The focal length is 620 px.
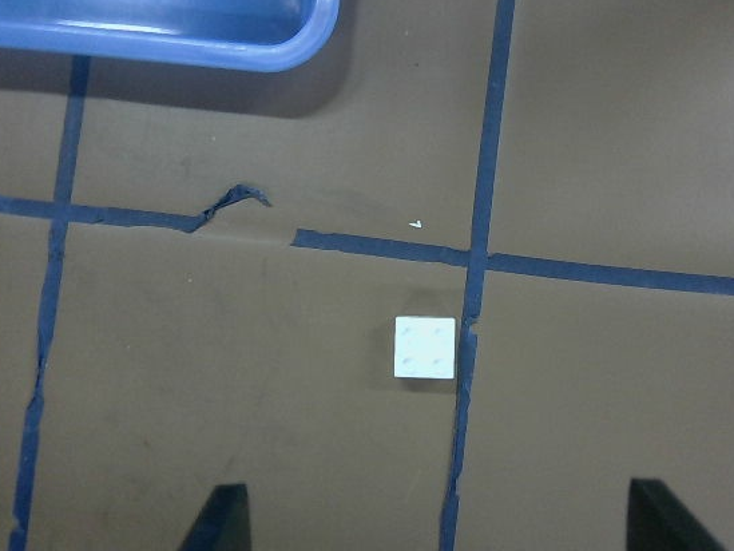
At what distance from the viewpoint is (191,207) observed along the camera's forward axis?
1.161 ft

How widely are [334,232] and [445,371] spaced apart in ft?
0.324

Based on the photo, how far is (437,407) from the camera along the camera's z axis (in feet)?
1.132

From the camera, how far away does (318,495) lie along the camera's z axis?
34.6 cm

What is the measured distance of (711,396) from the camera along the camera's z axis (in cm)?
33.9

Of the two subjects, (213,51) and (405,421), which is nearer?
(213,51)

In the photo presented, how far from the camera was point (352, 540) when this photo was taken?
0.344 metres

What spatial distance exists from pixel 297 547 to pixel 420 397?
10.7 cm

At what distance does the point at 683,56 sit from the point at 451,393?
0.762 feet

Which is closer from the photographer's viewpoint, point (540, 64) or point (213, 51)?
point (213, 51)

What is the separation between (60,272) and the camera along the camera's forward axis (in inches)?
14.00

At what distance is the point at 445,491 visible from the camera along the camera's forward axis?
0.343 metres

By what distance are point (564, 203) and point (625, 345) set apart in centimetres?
8.6

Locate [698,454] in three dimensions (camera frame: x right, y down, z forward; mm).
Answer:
(184, 99, 339)

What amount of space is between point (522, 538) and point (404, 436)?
0.086 m

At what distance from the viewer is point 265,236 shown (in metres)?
0.352

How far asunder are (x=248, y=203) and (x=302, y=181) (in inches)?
1.32

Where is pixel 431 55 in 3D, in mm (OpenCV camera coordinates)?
(36, -125, 351)

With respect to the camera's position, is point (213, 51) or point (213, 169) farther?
point (213, 169)

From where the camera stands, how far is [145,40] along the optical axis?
12.78 inches

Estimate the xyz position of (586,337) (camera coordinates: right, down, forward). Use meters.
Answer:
(0.123, 0.035, 0.343)
